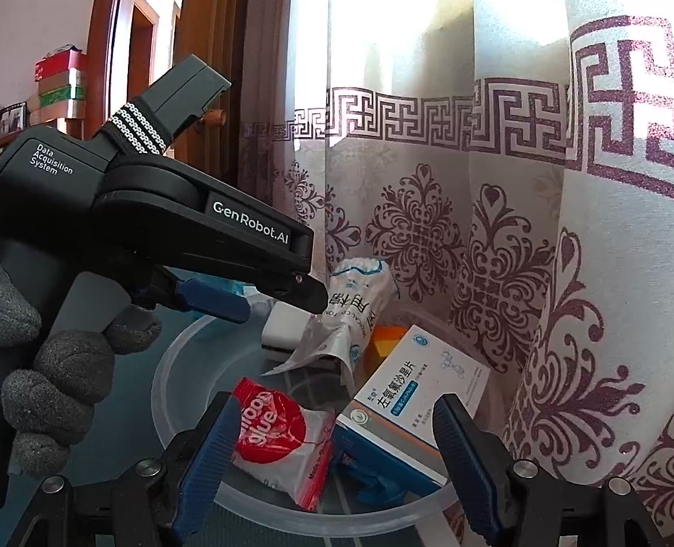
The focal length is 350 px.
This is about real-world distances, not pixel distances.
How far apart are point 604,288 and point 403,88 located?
30.9 cm

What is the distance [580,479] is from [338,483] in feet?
0.431

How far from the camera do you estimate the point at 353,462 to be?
0.164m

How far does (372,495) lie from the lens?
0.516 feet

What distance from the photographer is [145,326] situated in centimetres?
12.6

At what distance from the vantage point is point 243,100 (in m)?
1.036

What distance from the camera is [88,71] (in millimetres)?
1138

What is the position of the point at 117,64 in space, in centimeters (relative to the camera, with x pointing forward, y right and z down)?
(124.9, -105.8, -105.2)

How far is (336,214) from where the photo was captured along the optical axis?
33.9 centimetres

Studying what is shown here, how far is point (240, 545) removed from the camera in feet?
0.436

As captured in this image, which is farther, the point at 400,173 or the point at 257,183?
the point at 257,183

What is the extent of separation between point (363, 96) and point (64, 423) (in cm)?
32.8

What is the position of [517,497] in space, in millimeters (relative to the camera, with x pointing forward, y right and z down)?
(62, 43, 51)

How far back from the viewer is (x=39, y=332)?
0.087m

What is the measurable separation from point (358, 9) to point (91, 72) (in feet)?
5.290

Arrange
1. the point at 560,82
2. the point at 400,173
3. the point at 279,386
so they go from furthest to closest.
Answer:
the point at 400,173 > the point at 279,386 > the point at 560,82

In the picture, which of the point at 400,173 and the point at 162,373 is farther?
the point at 400,173
